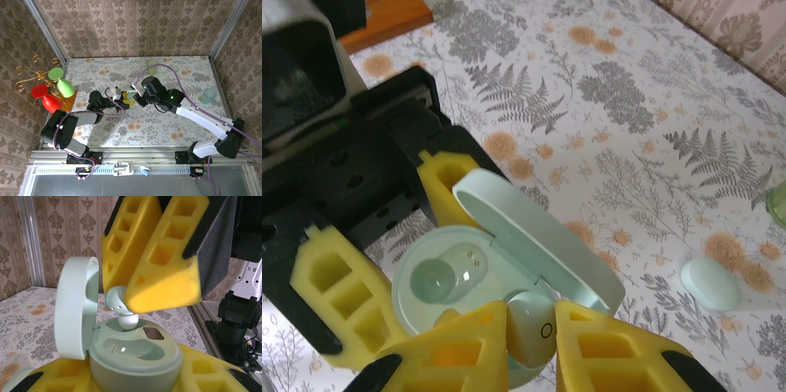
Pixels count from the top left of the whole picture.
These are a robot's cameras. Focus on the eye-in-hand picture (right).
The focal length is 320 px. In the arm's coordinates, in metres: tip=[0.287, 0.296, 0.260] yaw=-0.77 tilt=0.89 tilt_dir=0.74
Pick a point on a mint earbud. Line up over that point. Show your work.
Mint earbud: at (532, 328)
Going straight down, the gripper lands at: (530, 317)
Gap right in the picture ≈ 0.000 m
Gap up in the picture ≈ -0.003 m
Picture right, in the arm's axes = (cos(yaw), sin(yaw)) = (cos(-0.77), sin(-0.77)) = (0.718, -0.696)
Picture up, in the arm's axes = (-sin(yaw), cos(yaw)) = (0.696, 0.718)
Move = gap right * picture right + gap up * picture up = 0.000 * (0.718, -0.696) + (-0.003) * (0.696, 0.718) = (-0.002, -0.002) m
Target = tip + move = (0.287, 0.296) + (-0.002, -0.002) = (0.285, 0.294) m
Distance to move = sqrt((-0.002)^2 + (-0.002)^2) = 0.003 m
Lined up already (within 0.02 m)? 0.003 < 0.02, so yes
